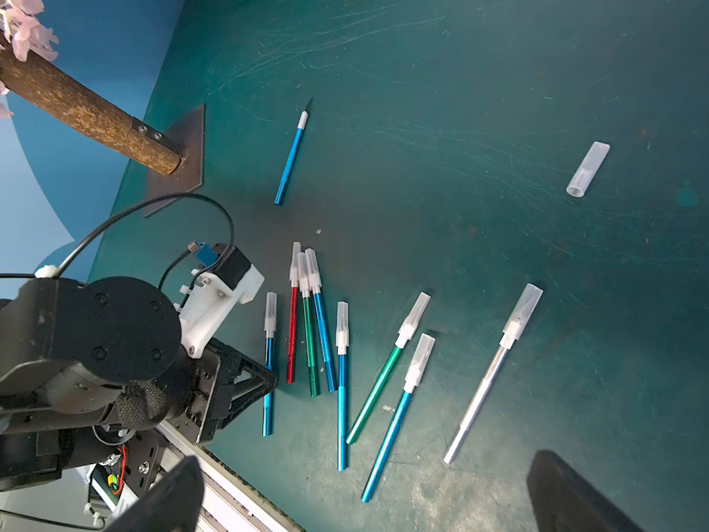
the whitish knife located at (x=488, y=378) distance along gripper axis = 14.7 cm
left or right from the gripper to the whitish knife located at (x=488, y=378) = Right
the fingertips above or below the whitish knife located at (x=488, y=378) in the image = Below
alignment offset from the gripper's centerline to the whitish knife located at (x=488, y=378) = Right: 10.0 cm, then down: 9.2 cm
